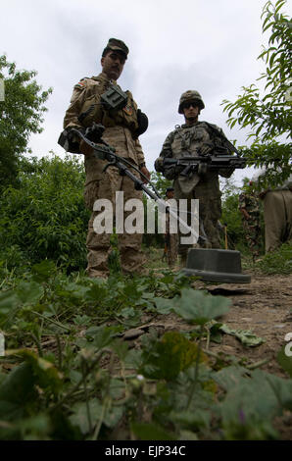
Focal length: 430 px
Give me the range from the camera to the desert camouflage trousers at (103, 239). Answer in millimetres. Approximately 3199mm.
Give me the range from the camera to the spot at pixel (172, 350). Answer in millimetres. Approximately 1349mm.
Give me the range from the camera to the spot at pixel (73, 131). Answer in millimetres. Approximately 3098mm.
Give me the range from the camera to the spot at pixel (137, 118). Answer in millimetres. Approximately 3552mm.
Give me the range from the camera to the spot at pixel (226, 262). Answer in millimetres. Approximately 2293mm.
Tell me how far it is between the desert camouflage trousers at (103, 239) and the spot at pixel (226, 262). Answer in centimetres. Approximately 117.3cm.
